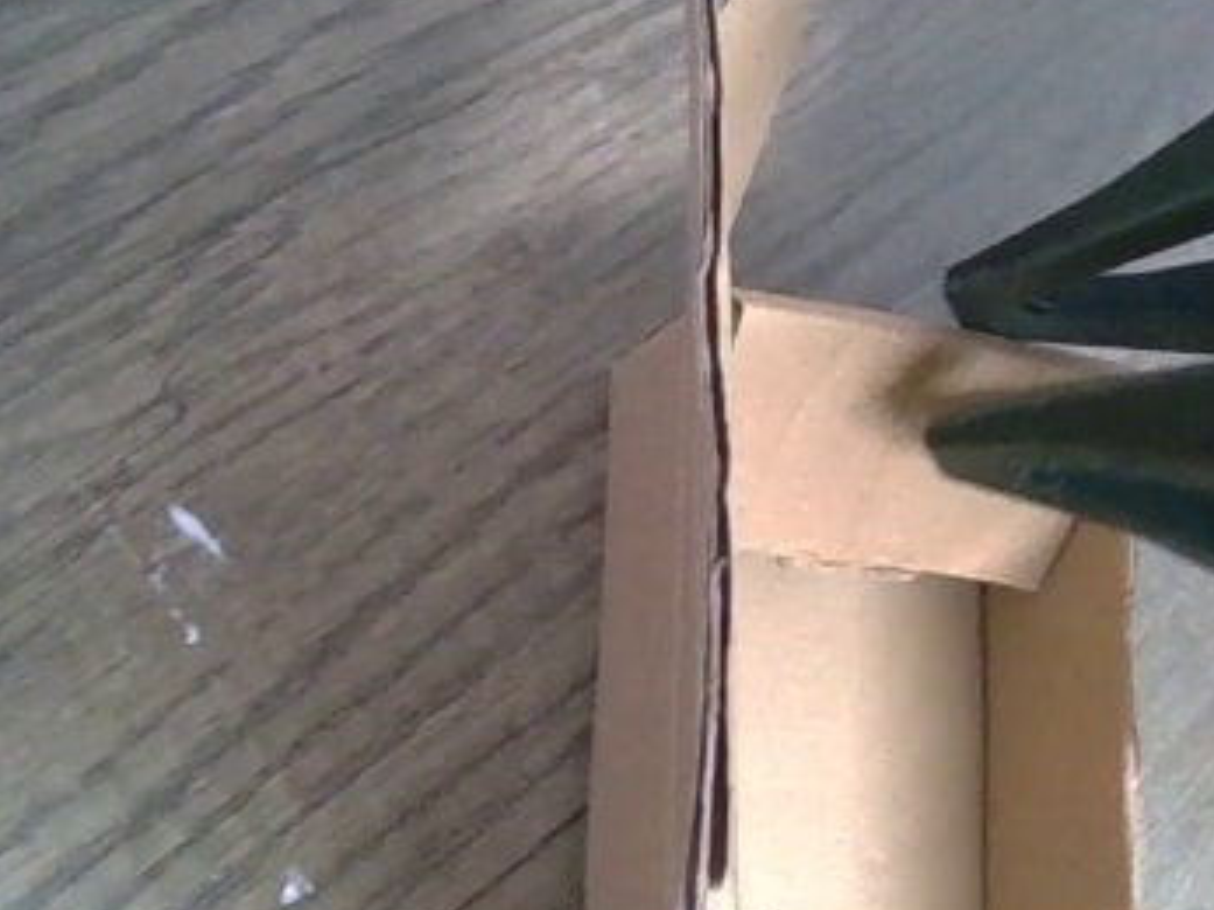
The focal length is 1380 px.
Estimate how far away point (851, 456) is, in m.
0.25
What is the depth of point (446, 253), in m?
0.26
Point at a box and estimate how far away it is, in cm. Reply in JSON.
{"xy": [932, 764], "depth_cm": 29.1}
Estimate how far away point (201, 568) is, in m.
0.23
